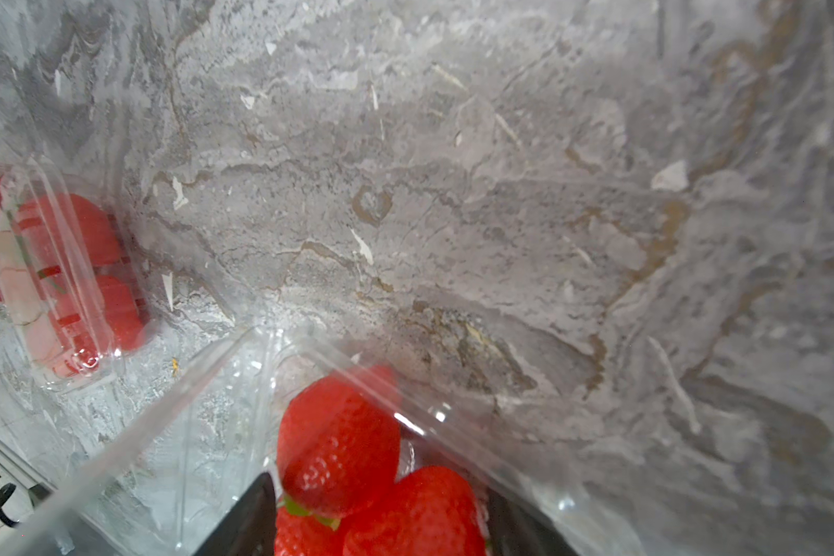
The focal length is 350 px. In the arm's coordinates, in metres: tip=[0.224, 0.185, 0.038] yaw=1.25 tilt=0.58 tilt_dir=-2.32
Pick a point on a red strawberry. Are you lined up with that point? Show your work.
Red strawberry: at (413, 546)
Spot straight below the gripper: (391, 487)
Gap right in the image ~ 0.011 m
Gap up in the image ~ -0.005 m
Image right, in the arm's axes = (cos(yaw), sin(yaw)) = (cos(1.25), sin(1.25)) = (0.315, 0.949)
Image up, in the arm's axes = (-sin(yaw), cos(yaw)) = (-0.949, 0.315)
Move = gap right * image right + gap up * image up = 0.011 * (0.315, 0.949) + (-0.005) * (-0.949, 0.315) = (0.008, 0.009) m
Goal = tip + move = (0.224, 0.185) + (0.008, 0.009) = (0.232, 0.194) m
Length of the move = sqrt(0.008**2 + 0.009**2) = 0.012 m
Lined up (within 0.02 m)? 0.012 < 0.02, so yes
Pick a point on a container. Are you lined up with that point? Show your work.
Container: at (167, 478)
Spot straight below the gripper: (391, 487)
Gap right in the image ~ -0.186 m
Gap up in the image ~ -0.097 m, after correcting for the viewing angle (in raw pixels, the point is above the landing spot)
Image right, in the arm's axes = (cos(yaw), sin(yaw)) = (cos(1.25), sin(1.25)) = (0.315, 0.949)
Image up, in the arm's axes = (-sin(yaw), cos(yaw)) = (-0.949, 0.315)
Move = gap right * image right + gap up * image up = -0.186 * (0.315, 0.949) + (-0.097) * (-0.949, 0.315) = (0.033, -0.207) m
Goal = tip + move = (0.224, 0.185) + (0.033, -0.207) = (0.257, -0.022) m
Length of the move = sqrt(0.033**2 + (-0.207)**2) = 0.210 m
Lined up (within 0.02 m)? 0.210 >= 0.02, so no
